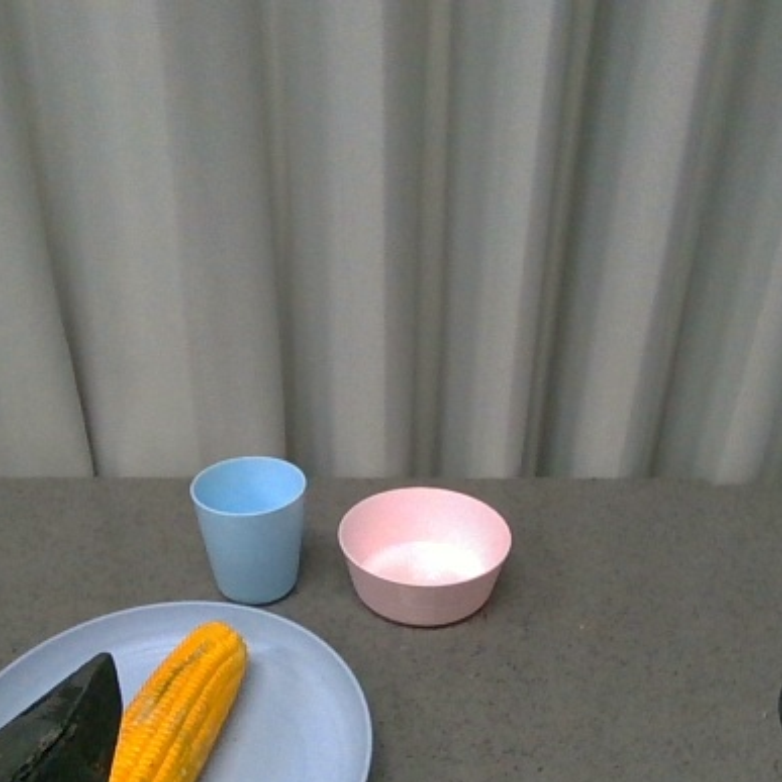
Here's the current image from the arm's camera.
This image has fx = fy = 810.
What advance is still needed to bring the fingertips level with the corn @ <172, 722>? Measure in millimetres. Something like 216 millimetres.
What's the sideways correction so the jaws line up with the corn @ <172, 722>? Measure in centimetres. It's 10.8 centimetres left.
